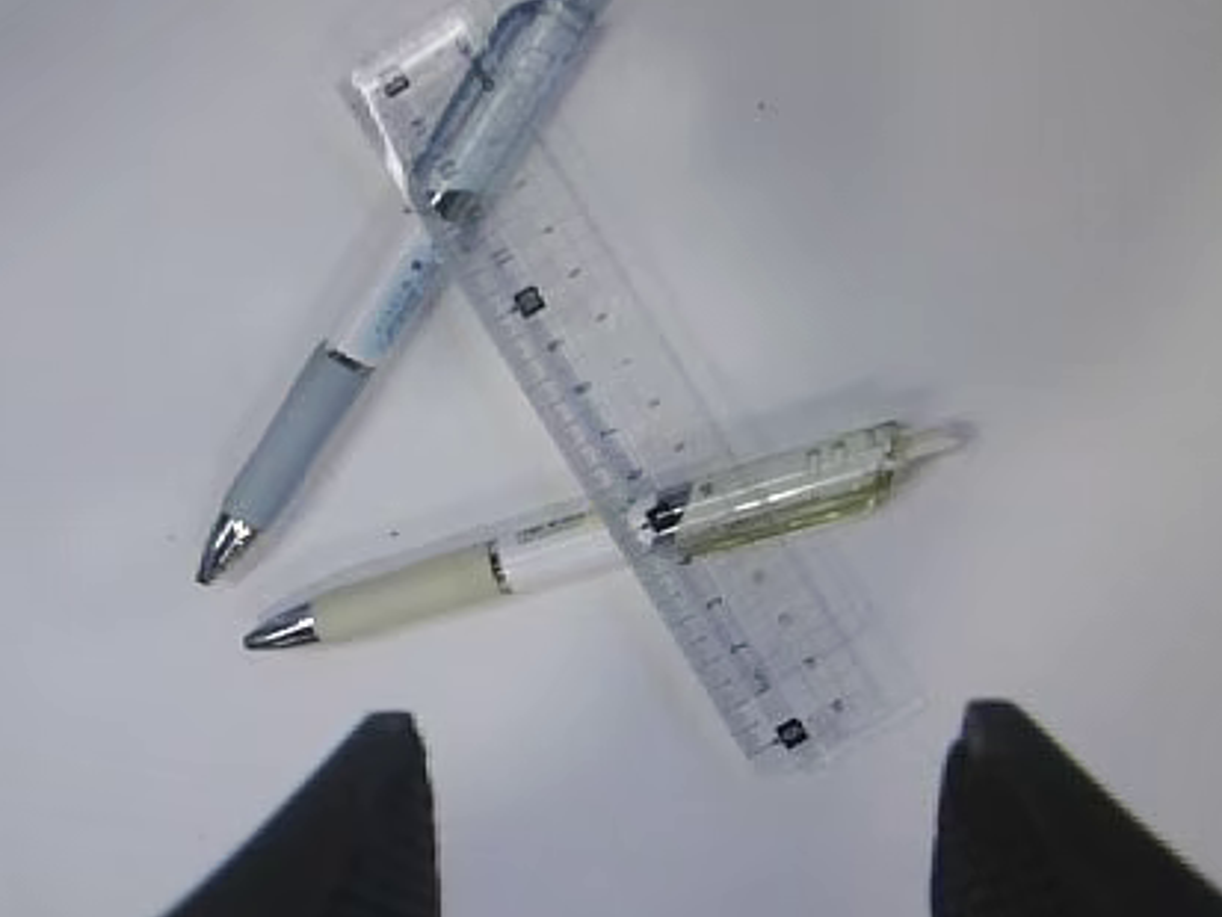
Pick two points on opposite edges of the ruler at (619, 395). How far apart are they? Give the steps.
Actual size ≈ 3.0 cm
Opposite edges: (553, 437), (676, 360)
Size in pixels = √((676 - 553)² + (437 - 360)²) = 145 px
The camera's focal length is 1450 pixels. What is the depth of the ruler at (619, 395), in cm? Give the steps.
Depth = focal length × actual size / size in pixels = 1450 × 3.0 / 145 = 30.0 cm
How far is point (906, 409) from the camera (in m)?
0.295
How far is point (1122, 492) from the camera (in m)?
0.293
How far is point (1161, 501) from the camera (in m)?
0.293
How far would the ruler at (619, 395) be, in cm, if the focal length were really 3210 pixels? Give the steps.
Depth = focal length × actual size / size in pixels = 3210 × 3.0 / 145 = 66.4 cm
